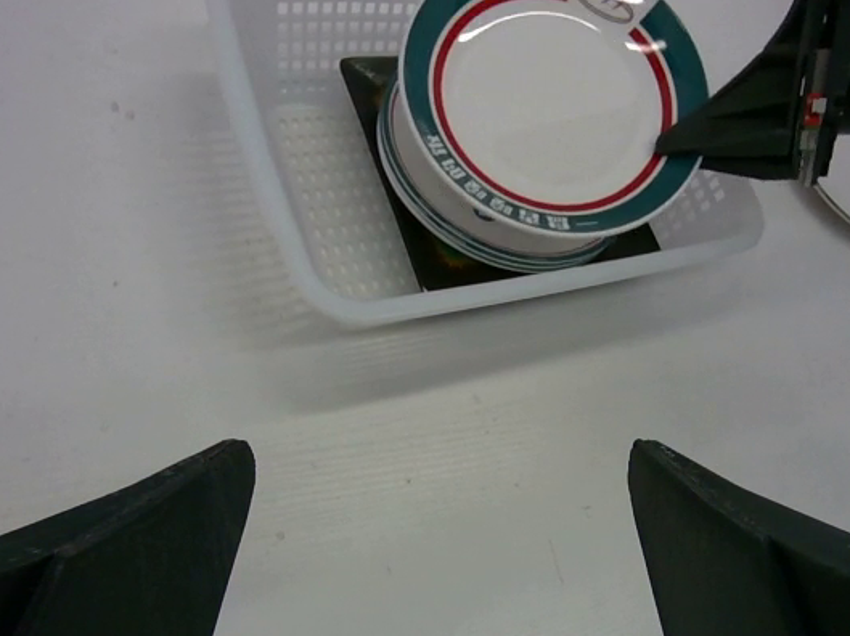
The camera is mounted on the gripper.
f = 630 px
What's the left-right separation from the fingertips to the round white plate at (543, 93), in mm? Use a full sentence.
Measured sideways from the fingers, the position of the round white plate at (543, 93) is 57 millimeters to the right.
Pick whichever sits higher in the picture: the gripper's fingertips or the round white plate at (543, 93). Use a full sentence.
In the picture, the round white plate at (543, 93) appears higher than the gripper's fingertips.
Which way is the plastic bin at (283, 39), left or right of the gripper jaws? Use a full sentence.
The side of the gripper that the plastic bin at (283, 39) is on is the left.
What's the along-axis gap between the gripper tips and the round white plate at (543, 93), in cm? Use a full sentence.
The axial distance from the jaws to the round white plate at (543, 93) is 30.9 centimeters.
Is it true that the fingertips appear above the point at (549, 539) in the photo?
Yes.
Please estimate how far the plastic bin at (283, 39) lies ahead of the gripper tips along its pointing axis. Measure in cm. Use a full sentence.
Counting only the direction the gripper points, the plastic bin at (283, 39) is ahead of the jaw tips by 37.2 centimeters.
